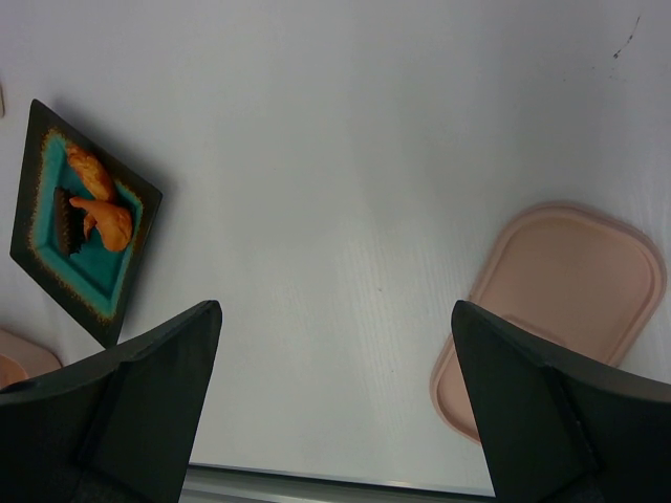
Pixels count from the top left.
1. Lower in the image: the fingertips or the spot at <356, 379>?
the spot at <356, 379>
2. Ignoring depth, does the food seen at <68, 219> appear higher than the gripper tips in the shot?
yes
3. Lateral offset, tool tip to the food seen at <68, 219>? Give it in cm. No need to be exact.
left 29 cm
